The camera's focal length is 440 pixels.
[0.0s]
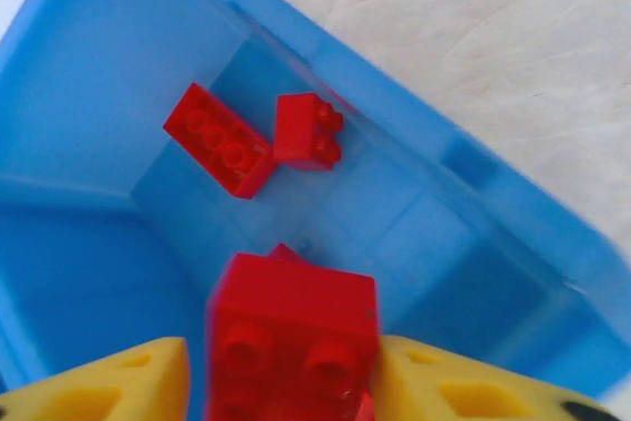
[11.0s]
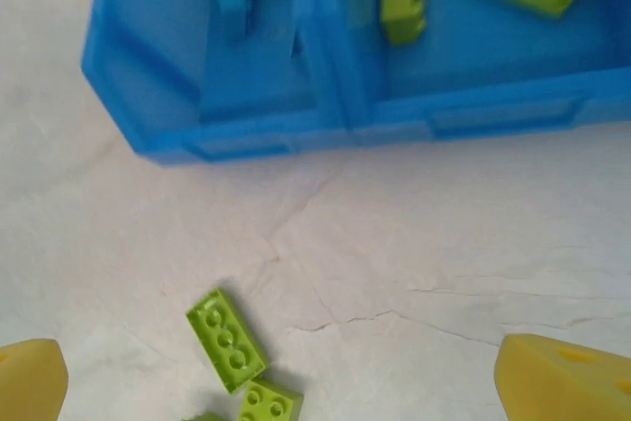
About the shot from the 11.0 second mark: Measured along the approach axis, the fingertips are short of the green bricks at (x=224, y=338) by 154 millimetres.
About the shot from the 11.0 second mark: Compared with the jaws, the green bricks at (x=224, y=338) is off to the left.
